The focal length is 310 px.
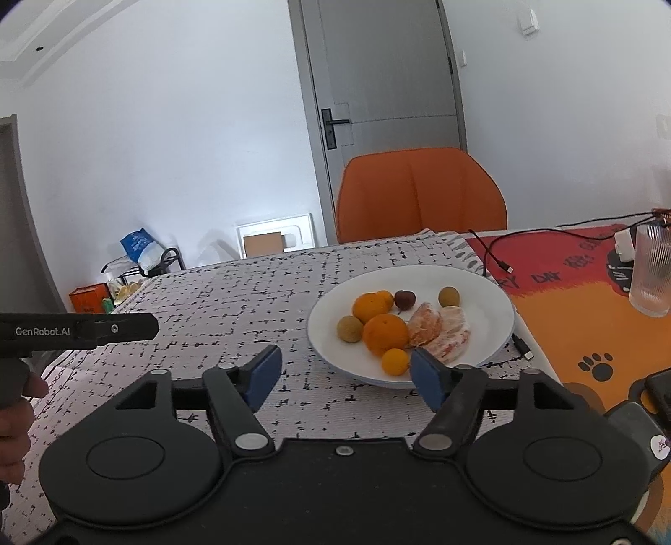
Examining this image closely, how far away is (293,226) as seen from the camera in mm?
1846

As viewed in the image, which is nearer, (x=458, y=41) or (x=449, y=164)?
(x=449, y=164)

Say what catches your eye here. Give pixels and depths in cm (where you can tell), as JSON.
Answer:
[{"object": "orange chair", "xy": [419, 193], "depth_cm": 86.0}, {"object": "dark red fruit", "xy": [404, 299], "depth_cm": 36.0}, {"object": "peeled mandarin", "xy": [440, 331], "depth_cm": 29.3}, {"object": "white plate", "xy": [482, 293], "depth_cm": 32.4}, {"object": "ribbed glass", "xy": [652, 268]}]

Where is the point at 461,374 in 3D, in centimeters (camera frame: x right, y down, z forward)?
(3.6, 3.0, 8.9)

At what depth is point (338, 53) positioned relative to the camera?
1435 millimetres

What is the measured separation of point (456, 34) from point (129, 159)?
220.2 cm

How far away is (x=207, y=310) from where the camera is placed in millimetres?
440

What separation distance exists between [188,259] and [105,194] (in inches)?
34.01

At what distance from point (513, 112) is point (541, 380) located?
4.413 feet

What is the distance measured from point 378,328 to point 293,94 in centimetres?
169.2

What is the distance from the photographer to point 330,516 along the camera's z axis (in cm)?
3.8

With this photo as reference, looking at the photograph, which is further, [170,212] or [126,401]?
[170,212]

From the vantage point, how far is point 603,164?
0.604 metres

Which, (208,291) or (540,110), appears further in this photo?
(540,110)

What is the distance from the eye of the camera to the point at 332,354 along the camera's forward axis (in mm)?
280

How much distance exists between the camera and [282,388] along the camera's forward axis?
0.282 metres

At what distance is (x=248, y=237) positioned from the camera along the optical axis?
1855 millimetres

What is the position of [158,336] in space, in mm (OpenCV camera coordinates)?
(-266, 86, 384)
